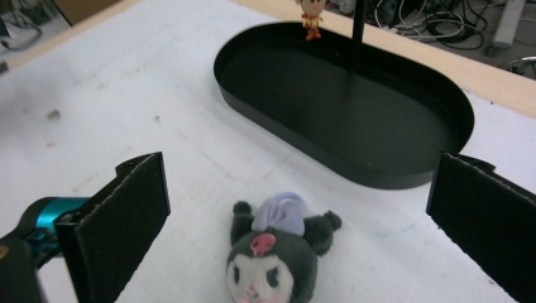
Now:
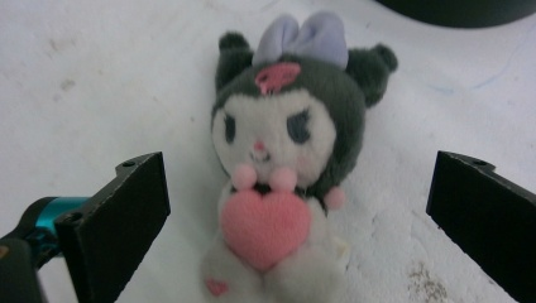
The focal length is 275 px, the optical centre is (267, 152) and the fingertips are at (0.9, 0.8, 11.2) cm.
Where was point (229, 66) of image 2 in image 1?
[238, 226]
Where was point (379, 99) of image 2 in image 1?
[327, 250]
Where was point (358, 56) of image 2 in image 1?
[313, 223]
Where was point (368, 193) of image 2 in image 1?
out of view
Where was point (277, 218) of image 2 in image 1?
out of view
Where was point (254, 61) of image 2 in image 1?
[253, 226]
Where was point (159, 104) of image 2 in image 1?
[194, 246]
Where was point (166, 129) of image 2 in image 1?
[198, 264]
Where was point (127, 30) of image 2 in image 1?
[176, 194]
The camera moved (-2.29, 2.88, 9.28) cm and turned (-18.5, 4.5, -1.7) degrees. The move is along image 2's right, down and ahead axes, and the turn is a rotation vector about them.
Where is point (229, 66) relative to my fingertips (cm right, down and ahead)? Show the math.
Same point in image 1: (238, 226)
Lens distortion: small
Without the rotation = (238, 226) rotated by (18.5, -4.5, 1.7) degrees = (216, 135)
Shift in y = 135 - 66 = 69 px
Pixels from centre = 135 - 152 = -17 px
Depth = (focal length * move down - pixels from centre * move ahead) / shift = (275 * 2.88 - (-17) * 9.28) / 69 = (792 - (-157.76)) / 69 = 949.76 / 69 = 13.8 cm
Right of the camera = (x - centre x) * depth / focal length = (229 - 267) * 13.8 / 275 = -1.9 cm
Down from the camera = (y - centre y) * depth / focal length = (66 - 152) * 13.8 / 275 = -4.3 cm
Offset = (right, down, depth) - fingertips = (-1.9, -4.3, 13.8) - (0.9, 0.8, 11.2) = (-2.8, -5.1, 2.6) cm
Would the fingertips close on that exact spot? no
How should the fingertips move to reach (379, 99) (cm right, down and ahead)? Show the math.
Same point in image 1: (327, 250)
Lens distortion: small
Without the rotation = (327, 250) rotated by (18.5, -4.5, 1.7) degrees = (300, 158)
Shift in x = 300 - 379 = -79 px
Pixels from centre = 300 - 267 = 33 px
Depth = (focal length * move right - pixels from centre * move ahead) / shift = (275 * (-2.29) - 33 * 9.28) / (-79) = (-629.75 - 306.24) / (-79) = -935.99 / (-79) = 11.8 cm
Right of the camera = (x - centre x) * depth / focal length = (379 - 267) * 11.8 / 275 = 4.8 cm
Down from the camera = (y - centre y) * depth / focal length = (99 - 152) * 11.8 / 275 = -2.3 cm
Offset = (right, down, depth) - fingertips = (4.8, -2.3, 11.8) - (0.9, 0.8, 11.2) = (3.9, -3.1, 0.6) cm
Would the fingertips close on that exact spot? no
